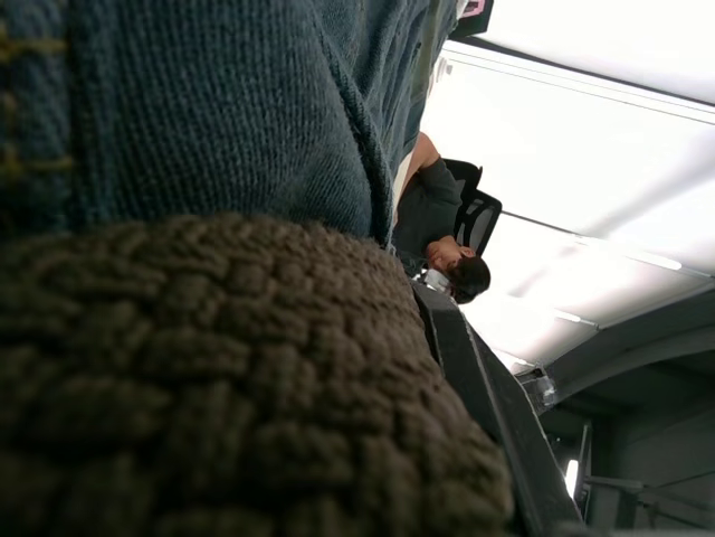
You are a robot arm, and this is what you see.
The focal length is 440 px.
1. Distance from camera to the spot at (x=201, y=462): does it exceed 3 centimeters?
yes
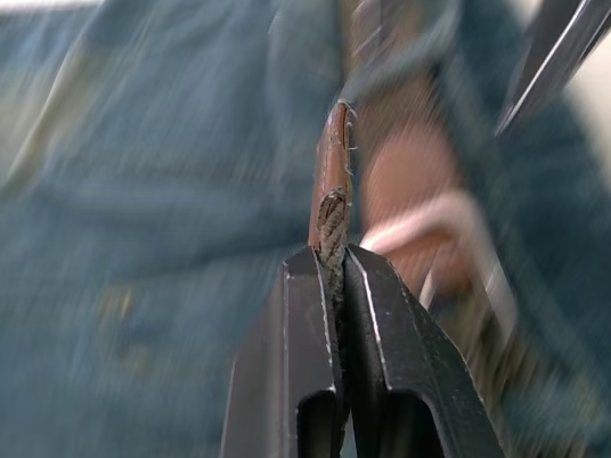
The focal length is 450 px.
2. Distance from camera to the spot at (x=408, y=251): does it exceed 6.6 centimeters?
yes
